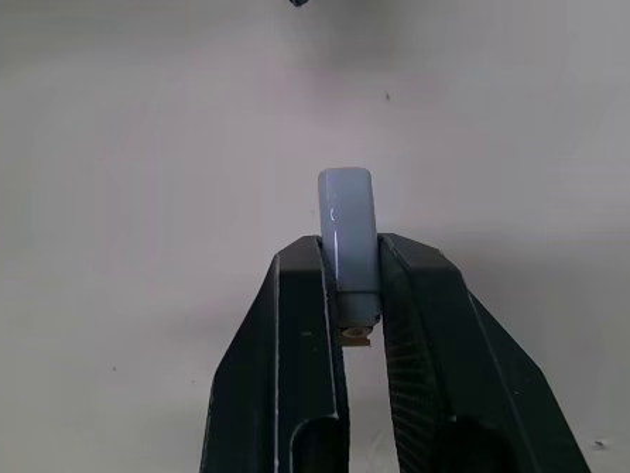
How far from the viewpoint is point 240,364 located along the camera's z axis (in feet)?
0.220

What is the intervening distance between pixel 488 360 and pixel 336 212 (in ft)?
0.124

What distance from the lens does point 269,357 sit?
0.067 m

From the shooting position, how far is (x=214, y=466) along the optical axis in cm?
5.8

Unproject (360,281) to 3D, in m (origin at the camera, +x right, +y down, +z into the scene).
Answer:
(0.007, 0.007, 0.091)

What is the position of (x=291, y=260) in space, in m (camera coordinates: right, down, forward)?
(-0.004, 0.004, 0.083)

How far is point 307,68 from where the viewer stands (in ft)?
0.700

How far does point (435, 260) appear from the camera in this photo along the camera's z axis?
0.081 m

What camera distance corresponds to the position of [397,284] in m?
0.082

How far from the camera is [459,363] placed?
0.215ft

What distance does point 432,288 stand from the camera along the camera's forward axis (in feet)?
0.245

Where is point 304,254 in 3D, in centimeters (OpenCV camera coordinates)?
(-0.2, 0.3, 8.6)

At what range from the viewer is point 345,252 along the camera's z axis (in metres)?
0.093
